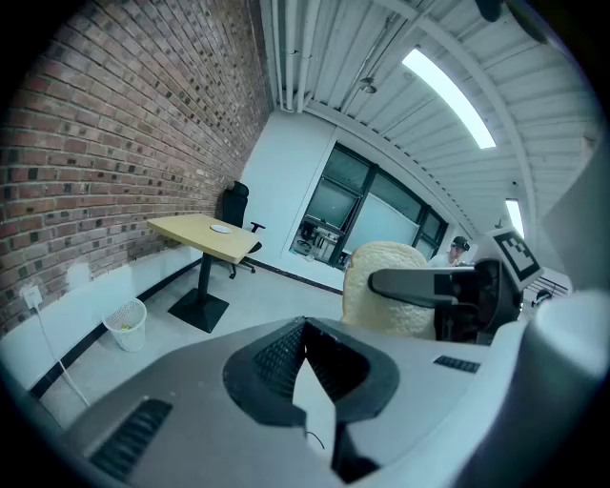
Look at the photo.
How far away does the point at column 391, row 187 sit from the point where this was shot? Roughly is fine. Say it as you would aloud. two hundred eighty-five centimetres
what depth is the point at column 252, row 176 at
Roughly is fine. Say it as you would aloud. two hundred ten centimetres
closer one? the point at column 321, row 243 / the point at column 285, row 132 the point at column 285, row 132
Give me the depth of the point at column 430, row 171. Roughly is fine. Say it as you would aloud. two hundred twenty-six centimetres
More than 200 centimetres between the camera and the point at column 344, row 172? yes
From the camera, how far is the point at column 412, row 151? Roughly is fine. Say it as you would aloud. two hundred four centimetres
